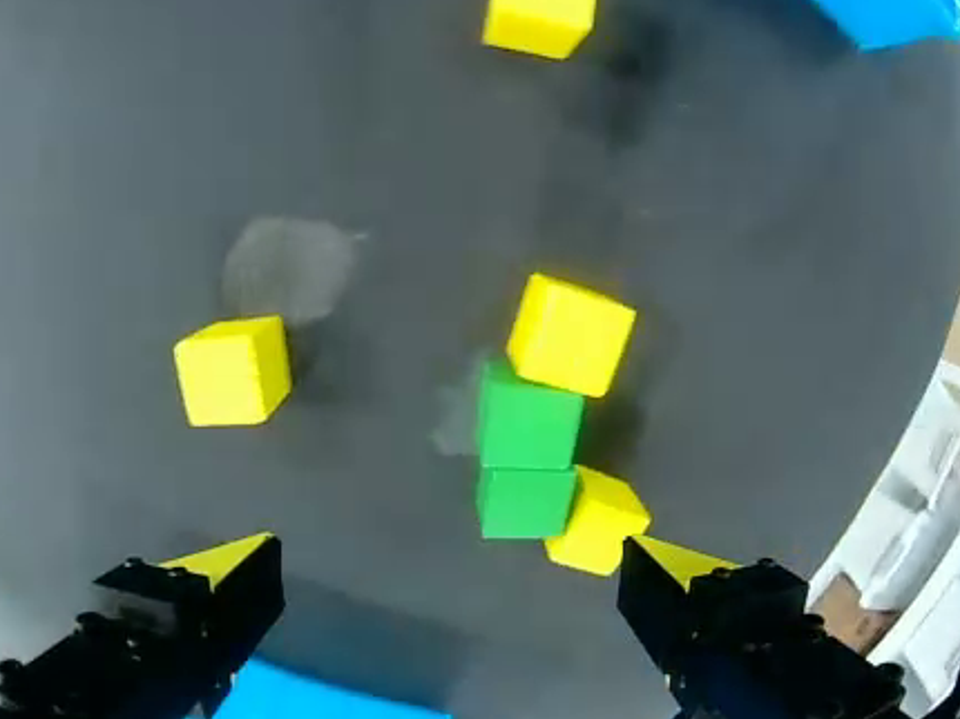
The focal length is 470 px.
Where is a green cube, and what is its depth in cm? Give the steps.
Location: (530, 420)
Endpoints: (478, 414), (581, 414)
Apparent size = 581 − 478 = 103 px
Physical size ≈ 3.2 cm
Distance from the camera = focal length × physical size ÷ apparent size = 470 × 3.2 ÷ 103 = 14.6 cm
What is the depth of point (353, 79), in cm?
13.5
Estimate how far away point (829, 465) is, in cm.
18.6
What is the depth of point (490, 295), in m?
0.160
